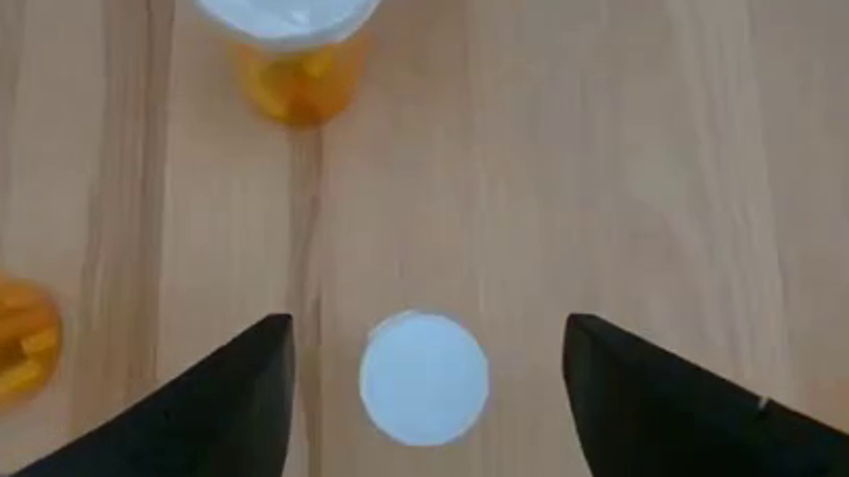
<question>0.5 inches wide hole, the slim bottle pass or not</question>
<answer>no</answer>
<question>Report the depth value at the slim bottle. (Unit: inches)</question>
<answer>about 5 inches</answer>
